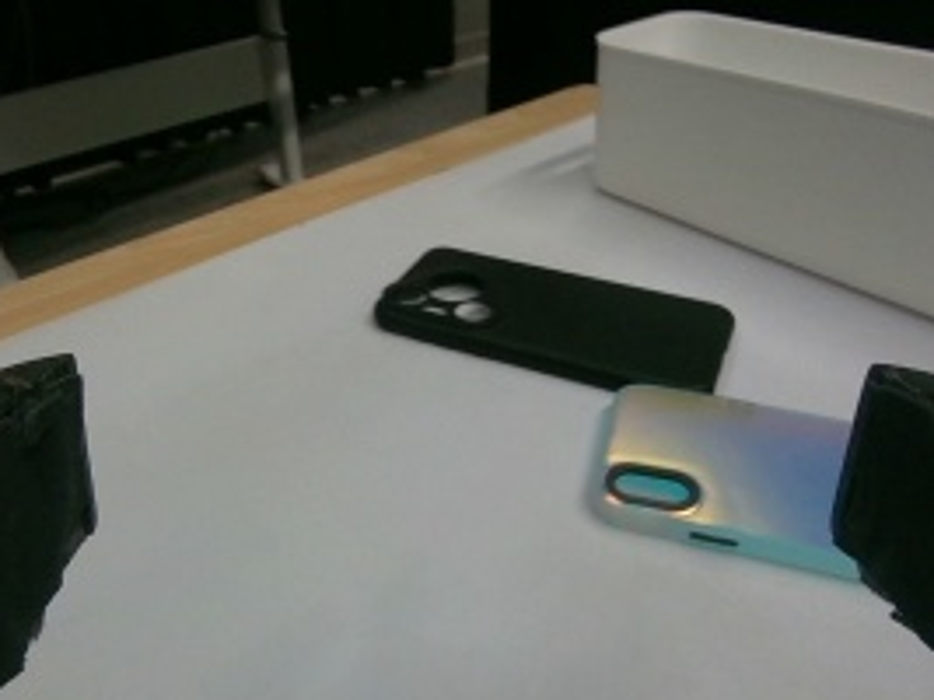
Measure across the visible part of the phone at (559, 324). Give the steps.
Physical size ~ 16.2 cm
Endpoints: (386, 288), (722, 358)
Apparent size = sqrt((722 - 386)**2 + (358 - 288)**2) = 343 px
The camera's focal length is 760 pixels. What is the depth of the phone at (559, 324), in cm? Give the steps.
Distance from the camera = focal length * physical size / apparent size = 760 * 16.2 / 343 = 35.9 cm
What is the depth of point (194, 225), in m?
0.53
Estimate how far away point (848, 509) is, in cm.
8.7
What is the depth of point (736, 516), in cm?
26.3
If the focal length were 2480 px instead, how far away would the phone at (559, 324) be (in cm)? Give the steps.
Distance from the camera = focal length * physical size / apparent size = 2480 * 16.2 / 343 = 117.1 cm
